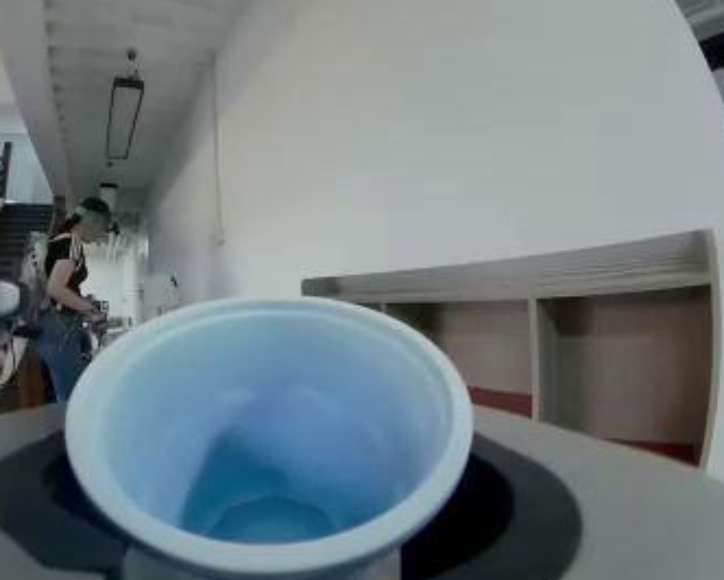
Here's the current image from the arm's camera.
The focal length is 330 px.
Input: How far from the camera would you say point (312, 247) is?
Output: 111.7 centimetres.
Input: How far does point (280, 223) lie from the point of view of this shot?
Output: 126.2 centimetres.
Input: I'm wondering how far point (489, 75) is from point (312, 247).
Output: 74.5 centimetres.
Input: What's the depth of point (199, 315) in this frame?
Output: 9.2 centimetres.
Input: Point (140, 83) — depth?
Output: 139.0 centimetres.
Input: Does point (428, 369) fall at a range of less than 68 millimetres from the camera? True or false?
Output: False.
